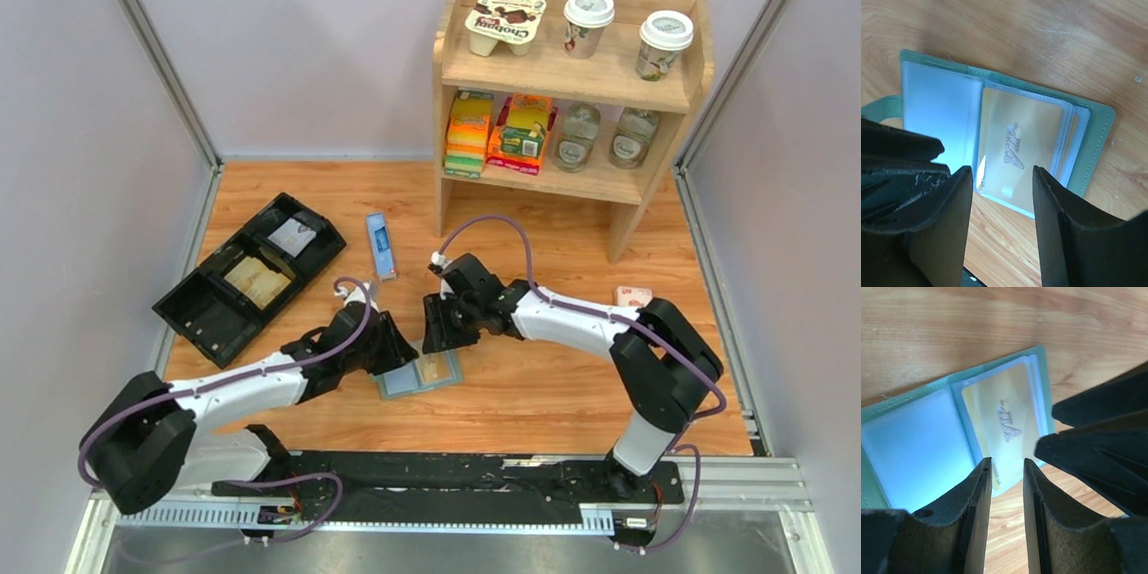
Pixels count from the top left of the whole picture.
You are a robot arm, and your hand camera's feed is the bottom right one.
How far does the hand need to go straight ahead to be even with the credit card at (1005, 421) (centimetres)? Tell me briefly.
Still 4.5 cm.
